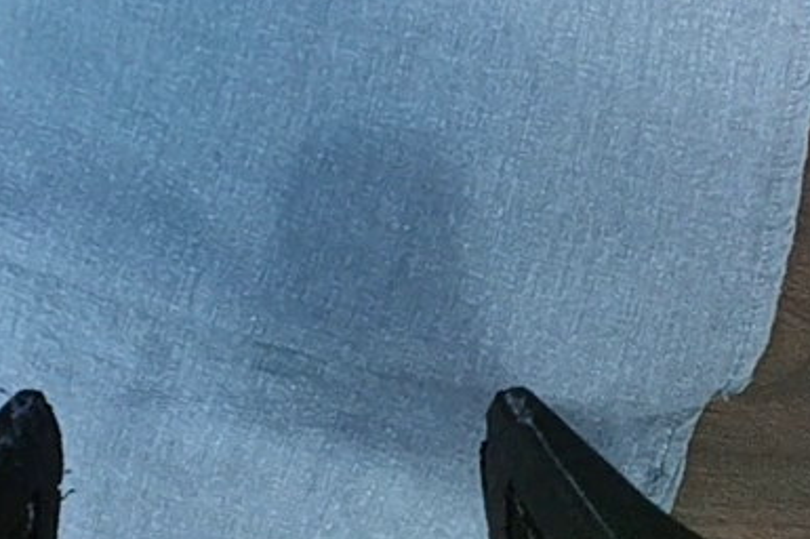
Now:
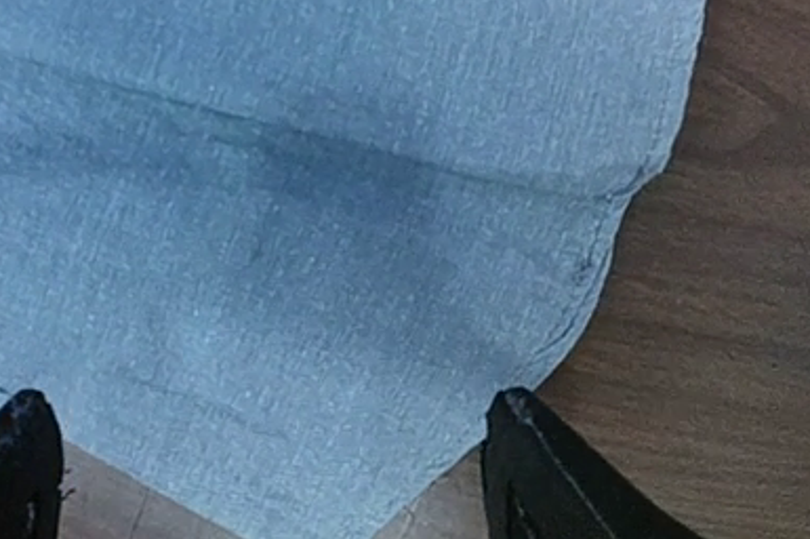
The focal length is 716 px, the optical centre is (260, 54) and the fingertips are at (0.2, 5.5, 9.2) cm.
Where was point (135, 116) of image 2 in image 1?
[168, 339]
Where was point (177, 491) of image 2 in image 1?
out of view
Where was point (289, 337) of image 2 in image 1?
out of view
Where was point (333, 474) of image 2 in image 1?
out of view
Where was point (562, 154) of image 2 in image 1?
[637, 382]
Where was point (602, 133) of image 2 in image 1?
[681, 358]
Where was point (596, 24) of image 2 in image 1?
[678, 234]
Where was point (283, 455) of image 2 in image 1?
out of view
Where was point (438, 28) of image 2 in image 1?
[505, 245]
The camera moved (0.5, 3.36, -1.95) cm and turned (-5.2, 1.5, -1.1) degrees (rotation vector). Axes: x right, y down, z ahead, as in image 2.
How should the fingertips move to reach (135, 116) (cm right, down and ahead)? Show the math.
Same point in image 1: (168, 339)
Lens distortion: too large to triangulate
Depth: about 17.2 cm
Right of the camera = (x - centre x) * depth / focal length = (135 - 260) * 17.2 / 716 = -3.0 cm
Down from the camera = (y - centre y) * depth / focal length = (116 - 54) * 17.2 / 716 = 1.5 cm
Offset = (right, down, depth) - fingertips = (-3.0, 1.5, 17.2) - (0.2, 5.5, 9.2) = (-3.2, -4.0, 8.0) cm
Would closing now pinch that exact spot? no
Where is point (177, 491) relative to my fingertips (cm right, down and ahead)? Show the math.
Same point in image 1: out of view, so can't triangulate
Depth: about 16.1 cm
Right of the camera: about -2.2 cm
Down from the camera: about 11.3 cm
Offset = (right, down, depth) - fingertips = (-2.2, 11.3, 16.1) - (0.2, 5.5, 9.2) = (-2.4, 5.8, 6.9) cm
Would closing now pinch that exact spot? no
